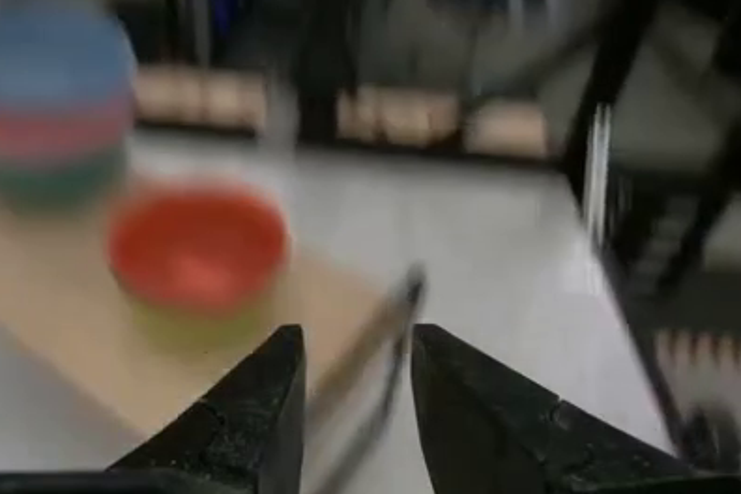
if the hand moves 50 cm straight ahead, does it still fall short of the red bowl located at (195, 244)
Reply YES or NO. NO.
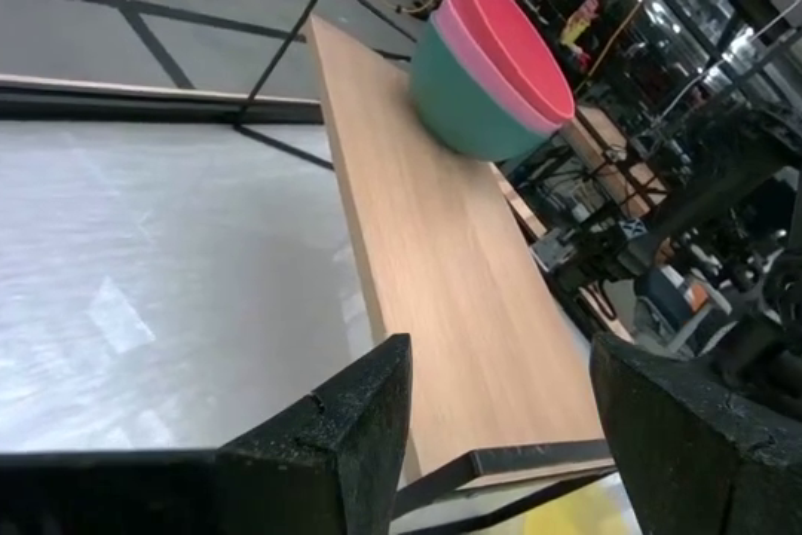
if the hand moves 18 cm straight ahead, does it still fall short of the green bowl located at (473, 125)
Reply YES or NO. YES.
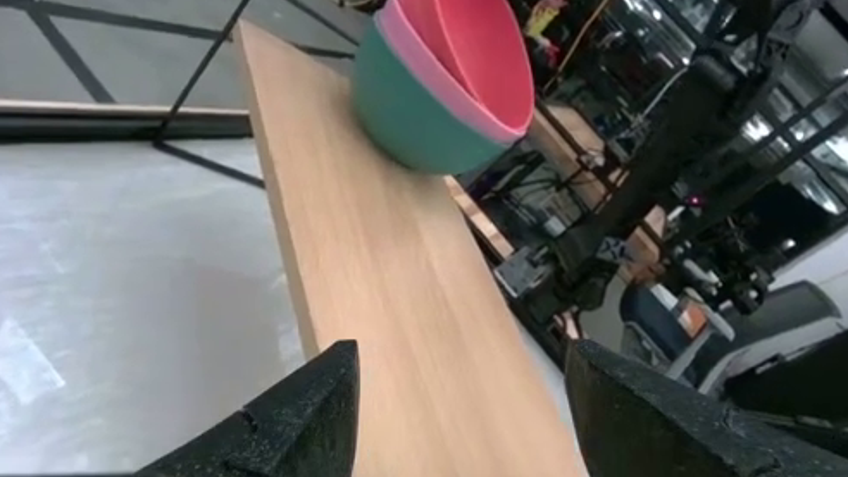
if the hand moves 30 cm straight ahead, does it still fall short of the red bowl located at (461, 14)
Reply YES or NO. YES.
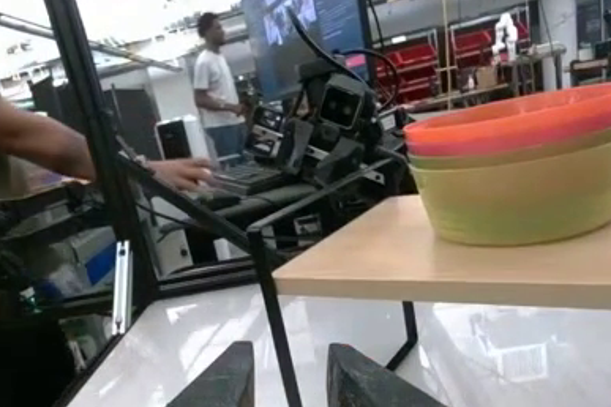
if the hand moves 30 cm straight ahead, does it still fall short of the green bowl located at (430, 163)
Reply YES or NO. NO.
